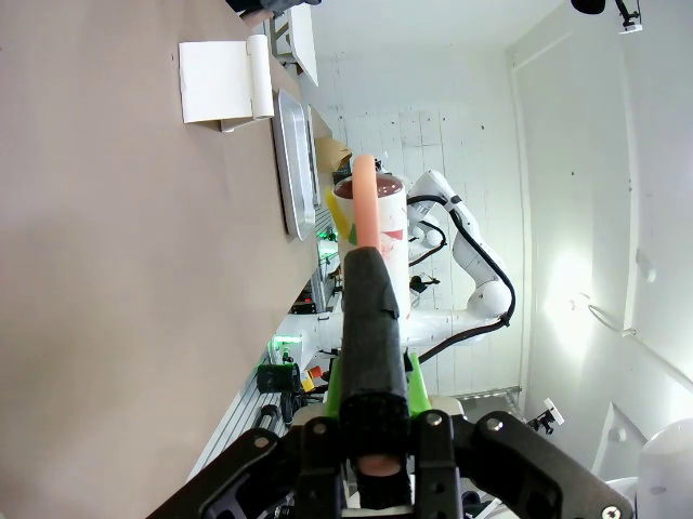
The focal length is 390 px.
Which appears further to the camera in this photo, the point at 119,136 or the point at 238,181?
the point at 238,181

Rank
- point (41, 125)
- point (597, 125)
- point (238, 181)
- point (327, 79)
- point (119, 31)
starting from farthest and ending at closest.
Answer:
point (327, 79) > point (597, 125) > point (238, 181) > point (119, 31) > point (41, 125)

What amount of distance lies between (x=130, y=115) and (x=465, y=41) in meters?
4.528

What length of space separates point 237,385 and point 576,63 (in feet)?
10.837

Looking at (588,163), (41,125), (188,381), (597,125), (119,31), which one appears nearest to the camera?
(41,125)

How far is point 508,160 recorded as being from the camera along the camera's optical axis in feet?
13.736

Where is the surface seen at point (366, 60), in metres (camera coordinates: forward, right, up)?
(4.128, 0.143, 2.599)

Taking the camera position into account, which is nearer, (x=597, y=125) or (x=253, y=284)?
(x=253, y=284)

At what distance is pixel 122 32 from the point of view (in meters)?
0.259

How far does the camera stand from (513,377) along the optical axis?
4722 mm

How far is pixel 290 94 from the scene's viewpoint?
103.8 centimetres

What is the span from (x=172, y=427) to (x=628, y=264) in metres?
2.722

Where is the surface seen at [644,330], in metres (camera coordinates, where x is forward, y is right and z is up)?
(1.986, 1.835, -0.320)

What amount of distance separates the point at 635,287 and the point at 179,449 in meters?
2.688

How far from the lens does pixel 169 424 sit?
0.325 meters

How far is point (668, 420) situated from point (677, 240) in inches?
40.63

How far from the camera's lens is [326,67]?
13.849ft

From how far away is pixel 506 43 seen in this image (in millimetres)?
3622

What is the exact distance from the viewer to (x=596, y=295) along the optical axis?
8.742 ft

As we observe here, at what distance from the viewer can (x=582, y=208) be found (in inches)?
110.47

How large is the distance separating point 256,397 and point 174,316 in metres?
0.664

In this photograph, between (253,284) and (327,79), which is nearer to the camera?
(253,284)

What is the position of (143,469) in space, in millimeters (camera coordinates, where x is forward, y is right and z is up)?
(269, -177, -160)
